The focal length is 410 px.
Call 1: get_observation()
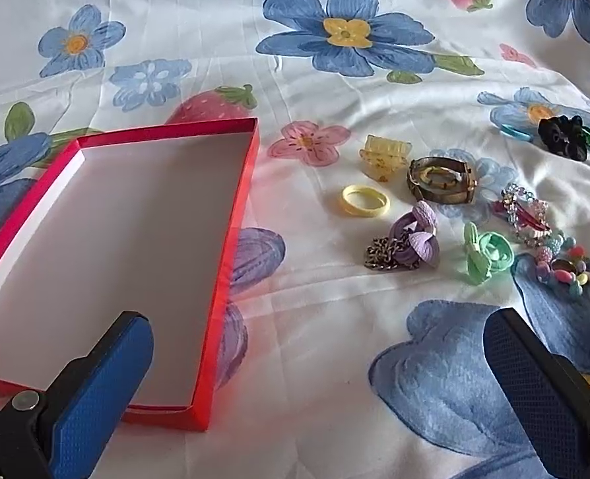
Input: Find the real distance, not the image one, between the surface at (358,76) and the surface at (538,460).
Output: roughly 47.4 centimetres
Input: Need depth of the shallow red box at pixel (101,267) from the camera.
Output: roughly 28.8 centimetres
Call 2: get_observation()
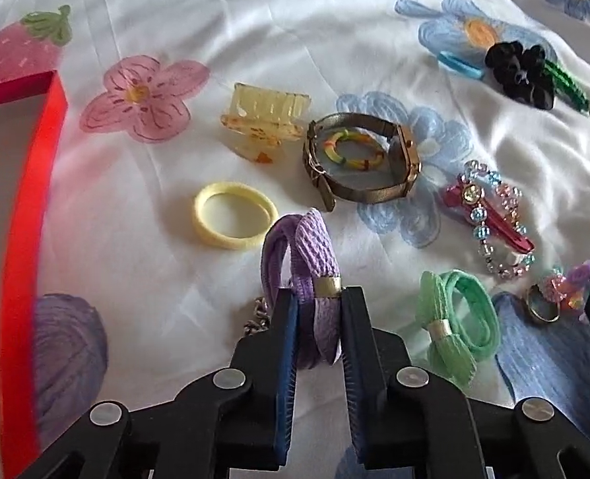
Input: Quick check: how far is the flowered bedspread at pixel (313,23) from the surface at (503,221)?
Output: roughly 19.6 centimetres
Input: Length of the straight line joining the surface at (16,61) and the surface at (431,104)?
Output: roughly 30.2 centimetres
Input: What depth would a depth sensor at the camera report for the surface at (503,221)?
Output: roughly 19.2 centimetres
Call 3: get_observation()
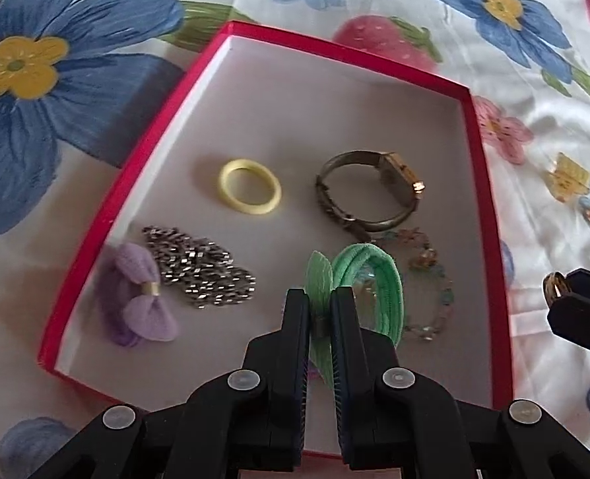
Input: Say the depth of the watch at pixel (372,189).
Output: roughly 26.1 centimetres
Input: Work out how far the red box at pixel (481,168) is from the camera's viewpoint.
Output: roughly 26.0 centimetres
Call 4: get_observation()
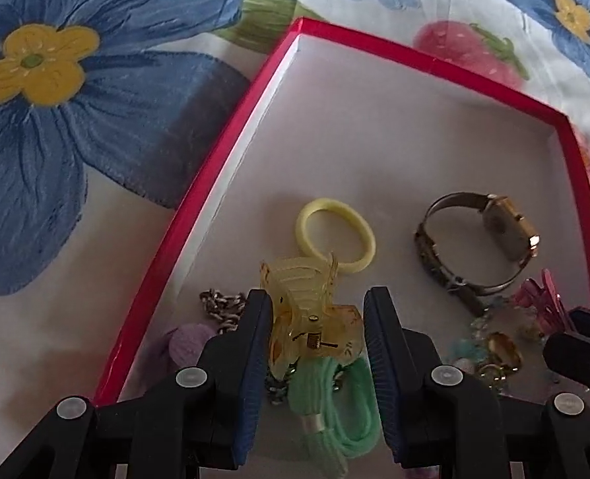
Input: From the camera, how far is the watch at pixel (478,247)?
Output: roughly 20.3 centimetres
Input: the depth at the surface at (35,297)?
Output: roughly 14.0 centimetres
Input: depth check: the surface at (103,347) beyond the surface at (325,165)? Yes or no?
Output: no
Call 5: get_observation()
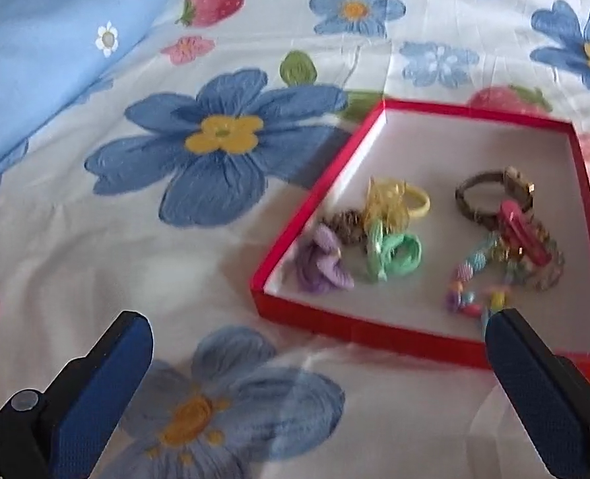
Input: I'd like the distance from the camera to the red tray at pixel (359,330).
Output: roughly 21.7 centimetres
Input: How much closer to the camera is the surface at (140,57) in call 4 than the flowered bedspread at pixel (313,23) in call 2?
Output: 6.3 centimetres
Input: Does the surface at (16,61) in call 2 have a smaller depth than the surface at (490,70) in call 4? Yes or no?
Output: yes
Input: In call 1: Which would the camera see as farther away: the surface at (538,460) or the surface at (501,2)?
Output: the surface at (501,2)
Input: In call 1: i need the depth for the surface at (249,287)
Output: roughly 26.2 centimetres
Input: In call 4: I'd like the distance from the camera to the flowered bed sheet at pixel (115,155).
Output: roughly 17.8 centimetres
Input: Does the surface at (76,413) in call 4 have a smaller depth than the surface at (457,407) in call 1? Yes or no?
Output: yes
